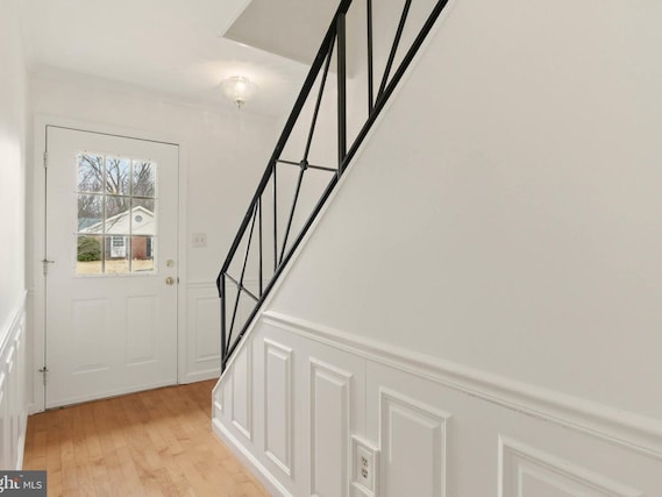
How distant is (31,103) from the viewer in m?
2.84

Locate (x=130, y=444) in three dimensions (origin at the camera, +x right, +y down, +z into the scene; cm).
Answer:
(-119, 116, 241)

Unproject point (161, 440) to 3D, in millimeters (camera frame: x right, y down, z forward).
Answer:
(-1027, 1162, 2452)

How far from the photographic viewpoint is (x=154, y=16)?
2222 mm

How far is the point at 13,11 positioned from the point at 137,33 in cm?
65

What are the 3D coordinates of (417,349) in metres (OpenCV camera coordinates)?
(0.25, 0.29, 1.15)

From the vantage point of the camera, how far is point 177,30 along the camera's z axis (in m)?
2.36

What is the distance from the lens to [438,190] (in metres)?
1.08

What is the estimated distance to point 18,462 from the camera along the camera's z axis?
200cm

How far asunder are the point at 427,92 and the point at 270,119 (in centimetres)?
295

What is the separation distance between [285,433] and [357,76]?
6.76ft

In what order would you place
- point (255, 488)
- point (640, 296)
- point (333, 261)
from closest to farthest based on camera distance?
point (640, 296) → point (333, 261) → point (255, 488)

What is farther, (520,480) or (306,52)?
(306,52)

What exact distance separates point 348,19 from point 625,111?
1971mm

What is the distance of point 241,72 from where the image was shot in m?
2.90

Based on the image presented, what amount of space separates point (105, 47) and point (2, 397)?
7.11 ft

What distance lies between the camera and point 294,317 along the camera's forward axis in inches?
68.2

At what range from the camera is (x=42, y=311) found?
2.87m

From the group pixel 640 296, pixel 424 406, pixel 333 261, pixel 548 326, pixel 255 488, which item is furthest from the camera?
pixel 255 488

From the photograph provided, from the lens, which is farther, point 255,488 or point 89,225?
point 89,225

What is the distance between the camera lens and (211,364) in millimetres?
3597

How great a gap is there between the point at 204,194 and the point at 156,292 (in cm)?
91

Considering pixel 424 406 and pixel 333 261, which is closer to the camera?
pixel 424 406
